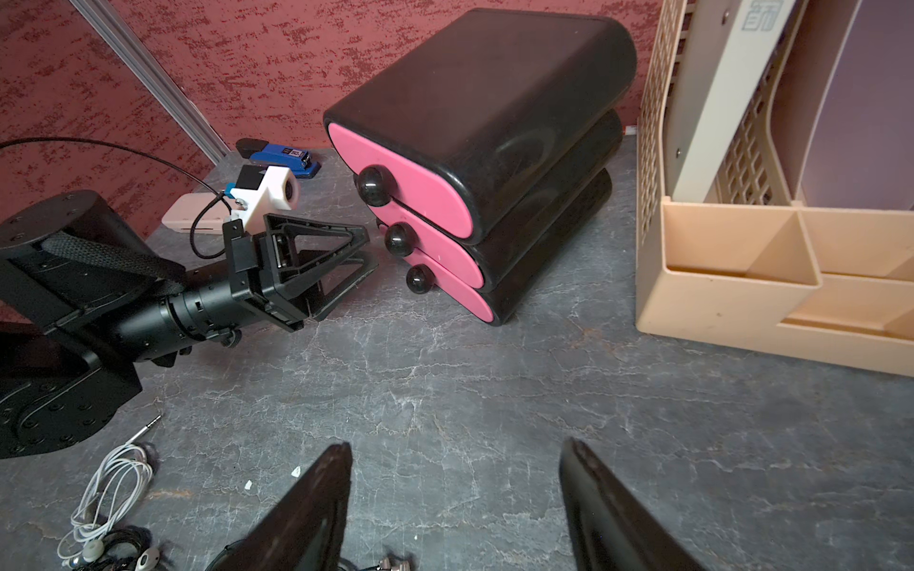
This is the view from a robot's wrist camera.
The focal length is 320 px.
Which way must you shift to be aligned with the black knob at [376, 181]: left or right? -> Going by the photo, left.
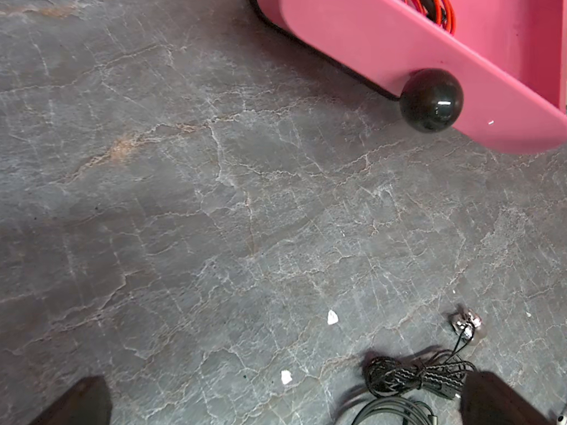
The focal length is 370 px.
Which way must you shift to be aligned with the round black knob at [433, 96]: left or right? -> Going by the photo, right.
